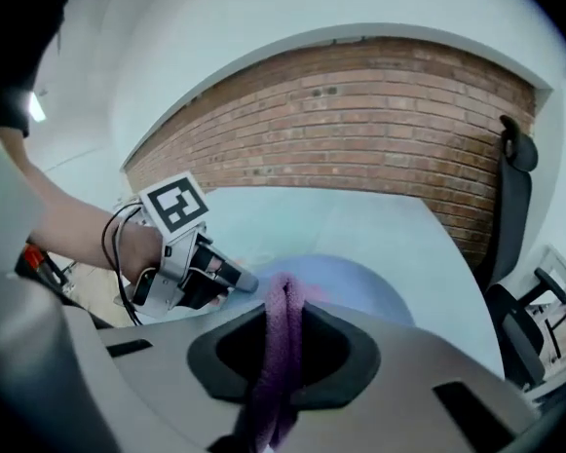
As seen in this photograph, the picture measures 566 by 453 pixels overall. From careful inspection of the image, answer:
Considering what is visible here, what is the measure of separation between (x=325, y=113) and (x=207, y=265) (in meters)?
0.70

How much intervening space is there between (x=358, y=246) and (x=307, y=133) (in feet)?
1.86

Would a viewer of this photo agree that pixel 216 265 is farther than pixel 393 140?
No

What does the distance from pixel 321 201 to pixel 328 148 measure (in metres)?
0.27

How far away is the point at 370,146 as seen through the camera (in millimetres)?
512

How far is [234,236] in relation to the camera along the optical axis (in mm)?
411

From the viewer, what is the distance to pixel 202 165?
103.3 cm

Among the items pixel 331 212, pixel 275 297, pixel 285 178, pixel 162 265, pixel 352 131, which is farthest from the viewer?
pixel 285 178

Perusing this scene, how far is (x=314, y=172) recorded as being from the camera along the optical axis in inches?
27.01

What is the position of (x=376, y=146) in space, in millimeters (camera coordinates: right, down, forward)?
(383, -333, 500)

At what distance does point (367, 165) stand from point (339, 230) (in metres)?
0.40

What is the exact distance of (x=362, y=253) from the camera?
28.2cm

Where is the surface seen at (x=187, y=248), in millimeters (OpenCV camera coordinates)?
(-100, 23, 140)

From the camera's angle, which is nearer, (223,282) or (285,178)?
(223,282)

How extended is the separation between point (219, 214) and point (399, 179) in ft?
2.52

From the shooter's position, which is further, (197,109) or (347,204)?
(197,109)

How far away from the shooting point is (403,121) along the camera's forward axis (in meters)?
0.40

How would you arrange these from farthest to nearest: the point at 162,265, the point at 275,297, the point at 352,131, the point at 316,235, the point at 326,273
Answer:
the point at 352,131
the point at 316,235
the point at 326,273
the point at 162,265
the point at 275,297

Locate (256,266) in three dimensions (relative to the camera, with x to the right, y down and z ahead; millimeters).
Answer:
(-55, 82, 297)

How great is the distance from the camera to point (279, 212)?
50.6cm

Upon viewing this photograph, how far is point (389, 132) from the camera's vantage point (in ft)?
1.47

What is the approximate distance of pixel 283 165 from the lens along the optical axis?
741 mm

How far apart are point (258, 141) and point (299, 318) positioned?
849mm
